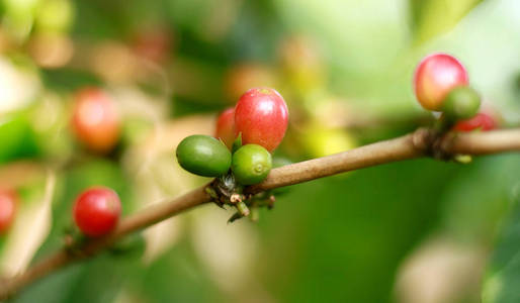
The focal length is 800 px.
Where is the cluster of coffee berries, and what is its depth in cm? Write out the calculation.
Location: (239, 150)
Opposite edges: (213, 201), (269, 88)
Size in the image = √((269 - 213)² + (201 - 88)²) = 126 px
Physical size ≈ 2.9 cm
Distance from the camera = focal length · physical size / size in the image = 800 · 2.9 / 126 = 18.4 cm
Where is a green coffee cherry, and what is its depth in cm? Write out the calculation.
Location: (203, 156)
Opposite edges: (177, 147), (230, 164)
Size in the image = √((230 - 177)² + (164 - 147)²) = 56 px
Physical size ≈ 1.2 cm
Distance from the camera = focal length · physical size / size in the image = 800 · 1.2 / 56 = 17.1 cm
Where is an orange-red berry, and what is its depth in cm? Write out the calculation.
Location: (97, 211)
Opposite edges: (84, 232), (110, 189)
Size in the image = √((110 - 84)² + (232 - 189)²) = 50 px
Physical size ≈ 1.3 cm
Distance from the camera = focal length · physical size / size in the image = 800 · 1.3 / 50 = 20.8 cm
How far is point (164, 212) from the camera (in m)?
0.182
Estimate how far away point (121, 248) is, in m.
0.214
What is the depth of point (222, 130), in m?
0.192
